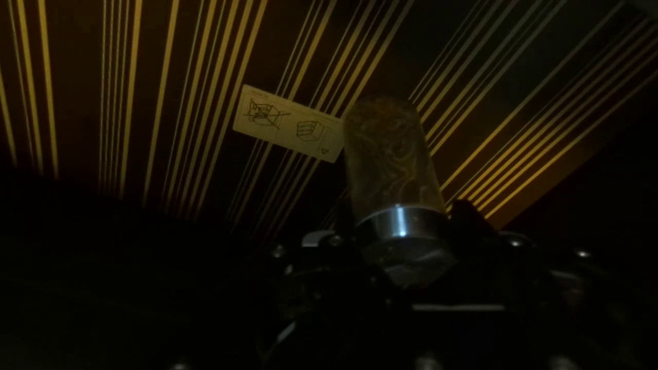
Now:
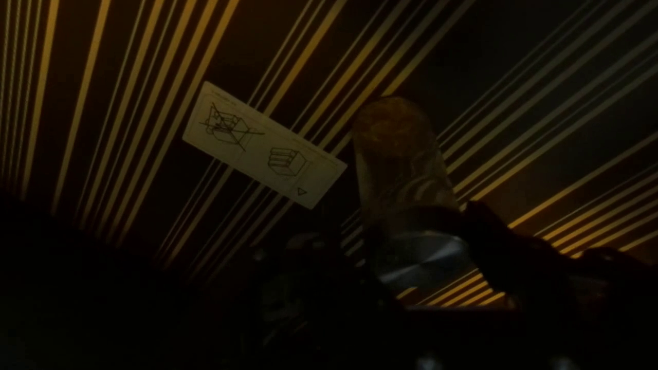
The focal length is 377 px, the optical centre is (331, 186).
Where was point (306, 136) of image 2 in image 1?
[321, 109]
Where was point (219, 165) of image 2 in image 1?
[261, 143]
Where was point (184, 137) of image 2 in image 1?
[233, 128]
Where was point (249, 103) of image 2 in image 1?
[276, 93]
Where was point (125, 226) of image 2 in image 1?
[198, 203]
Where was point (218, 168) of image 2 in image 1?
[261, 145]
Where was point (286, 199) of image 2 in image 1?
[314, 159]
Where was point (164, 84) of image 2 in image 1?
[215, 91]
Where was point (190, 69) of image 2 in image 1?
[232, 77]
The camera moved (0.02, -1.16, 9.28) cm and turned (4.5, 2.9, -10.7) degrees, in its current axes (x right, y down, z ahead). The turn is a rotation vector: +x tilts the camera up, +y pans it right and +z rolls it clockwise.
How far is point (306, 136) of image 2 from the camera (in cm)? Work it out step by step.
Same point in image 1: (321, 109)
Lens distortion: small
Without the rotation = (321, 109) rotated by (-4.5, -2.9, 10.7) degrees = (314, 137)
Shift in x = 314 - 306 = 8 px, too small to triangulate
Estimated depth ≈ 23.4 cm
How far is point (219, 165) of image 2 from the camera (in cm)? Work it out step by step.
Same point in image 1: (261, 143)
Lens distortion: small
Without the rotation = (261, 143) rotated by (-4.5, -2.9, 10.7) degrees = (248, 158)
Shift in x = 248 - 219 = 29 px
Pixels from centre = 248 - 331 = -83 px
Depth = (focal length · move right - pixels from centre · move ahead) / shift = (377 · 0.02 - (-83) · 9.28) / 29 = (7.54 - (-770.24)) / 29 = 777.78 / 29 = 26.8 cm
